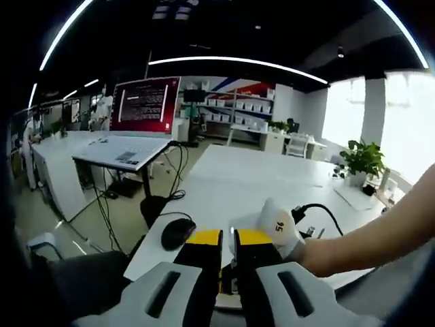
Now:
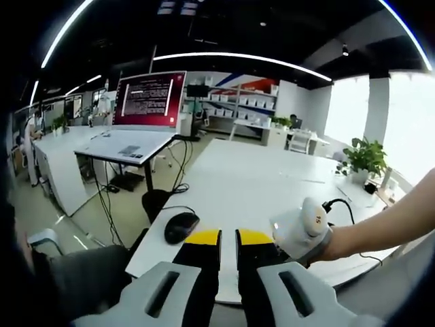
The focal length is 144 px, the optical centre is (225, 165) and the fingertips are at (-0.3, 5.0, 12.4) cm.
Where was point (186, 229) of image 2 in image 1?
[183, 236]
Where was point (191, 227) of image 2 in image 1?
[187, 233]
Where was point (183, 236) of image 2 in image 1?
[179, 242]
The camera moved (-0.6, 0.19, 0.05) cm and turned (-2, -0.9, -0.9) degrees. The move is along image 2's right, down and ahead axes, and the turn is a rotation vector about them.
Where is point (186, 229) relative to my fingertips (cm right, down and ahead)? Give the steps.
Match in image 1: (183, 236)
Lens distortion: too large to triangulate
Depth by eye ≈ 31.4 cm
Right of the camera ≈ -9.4 cm
Down from the camera ≈ 15.5 cm
From the fingertips = (right, down, depth) − fingertips = (-9.4, 15.5, 31.4) − (-0.3, 5.0, 12.4) = (-9.1, 10.5, 19.0) cm
Between the fingers? no
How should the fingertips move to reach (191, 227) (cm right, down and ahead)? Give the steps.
Match in image 1: (187, 233)
Lens distortion: small
Without the rotation = (187, 233) rotated by (2, 0.9, 0.9) degrees = (189, 226)
Parallax in x = 189 − 191 = -2 px, too small to triangulate
Depth by eye ≈ 32.7 cm
Right of the camera ≈ -8.5 cm
Down from the camera ≈ 15.3 cm
From the fingertips = (right, down, depth) − fingertips = (-8.5, 15.3, 32.7) − (-0.3, 5.0, 12.4) = (-8.2, 10.3, 20.3) cm
Between the fingers? no
